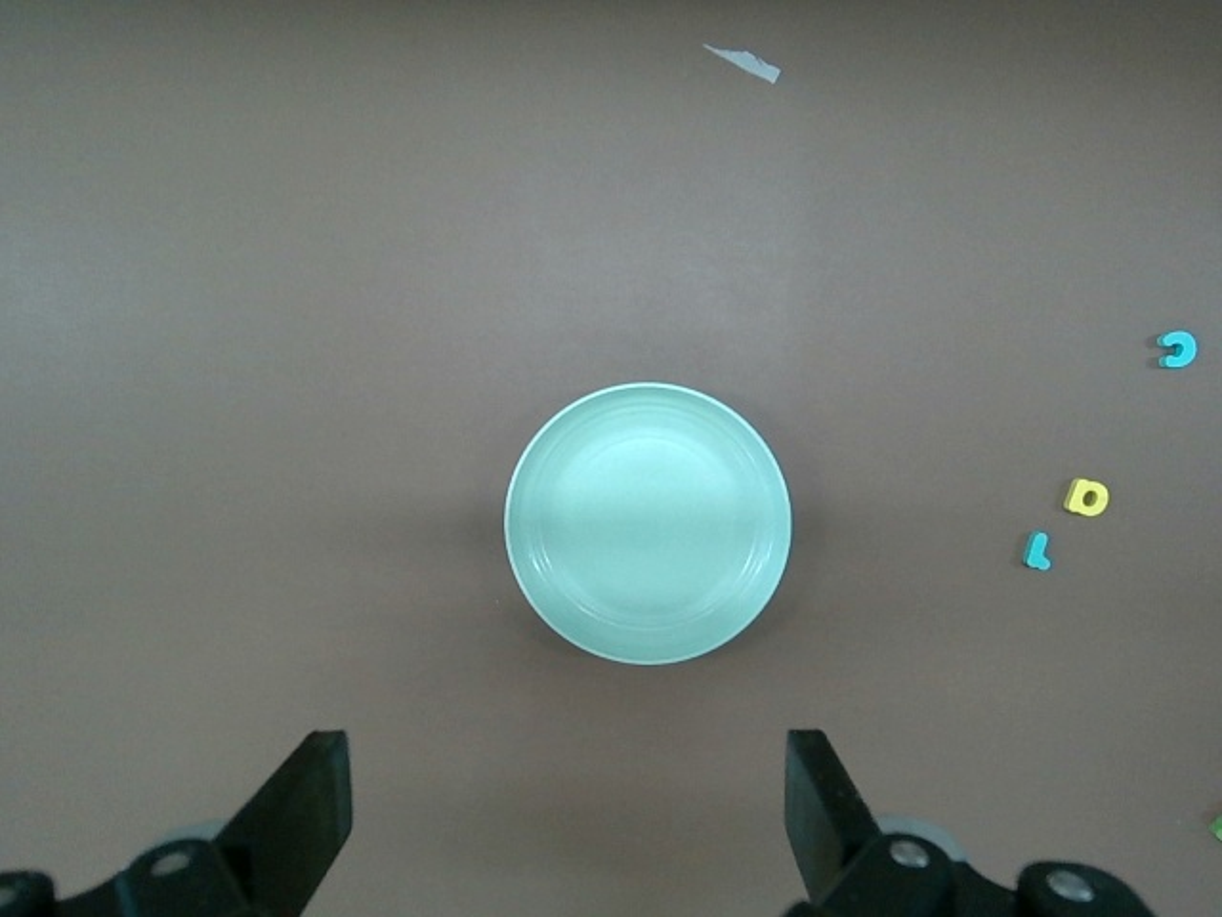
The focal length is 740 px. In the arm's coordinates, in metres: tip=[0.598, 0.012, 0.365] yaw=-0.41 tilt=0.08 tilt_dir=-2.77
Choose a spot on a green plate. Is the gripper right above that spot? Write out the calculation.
Green plate: at (646, 505)
Spot straight below the gripper: (631, 481)
Gap right in the image ≈ 0.011 m
Gap up in the image ≈ -0.018 m
Image right, in the arm's axes = (cos(yaw), sin(yaw)) = (cos(-0.41), sin(-0.41)) = (0.917, -0.399)
Image up, in the arm's axes = (-sin(yaw), cos(yaw)) = (0.399, 0.917)
Move = gap right × image right + gap up × image up = 0.011 × (0.917, -0.399) + (-0.018) × (0.399, 0.917) = (0.003, -0.021) m
Goal = tip + move = (0.598, 0.012) + (0.003, -0.021) = (0.601, -0.009) m
Length of the move = √(0.003² + (-0.021)²) = 0.021 m
Lined up (within 0.02 m)? 0.021 ≥ 0.02, so no
